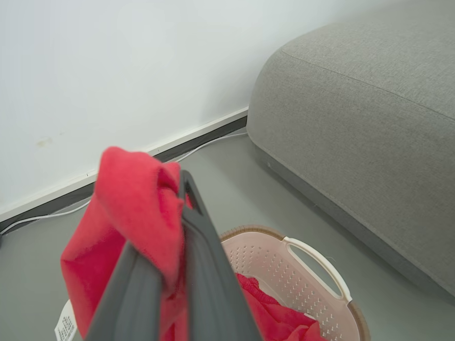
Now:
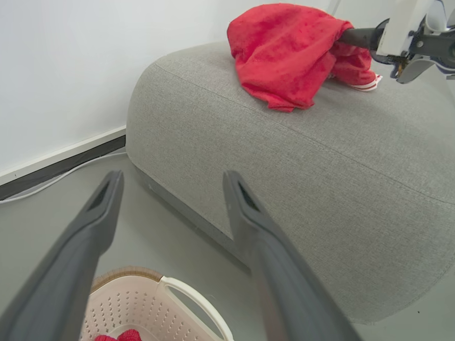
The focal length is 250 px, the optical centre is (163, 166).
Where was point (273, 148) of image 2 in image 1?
[408, 129]
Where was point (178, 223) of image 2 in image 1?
[296, 200]
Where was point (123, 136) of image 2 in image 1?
[244, 117]
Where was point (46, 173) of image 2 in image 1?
[177, 150]
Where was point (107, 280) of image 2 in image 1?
[235, 233]
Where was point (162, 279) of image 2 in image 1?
[285, 238]
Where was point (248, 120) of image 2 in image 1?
[381, 100]
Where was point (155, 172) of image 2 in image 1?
[276, 151]
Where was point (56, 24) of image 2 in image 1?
[193, 26]
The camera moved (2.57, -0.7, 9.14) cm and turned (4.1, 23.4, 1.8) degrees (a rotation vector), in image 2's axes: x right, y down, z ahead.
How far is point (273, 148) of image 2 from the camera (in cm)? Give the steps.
Match in image 1: (408, 129)
Lens distortion: too large to triangulate
Depth ≈ 31.5 cm
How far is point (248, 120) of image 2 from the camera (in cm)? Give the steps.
Match in image 1: (381, 100)
Lens distortion: too large to triangulate
Depth ≈ 33.3 cm
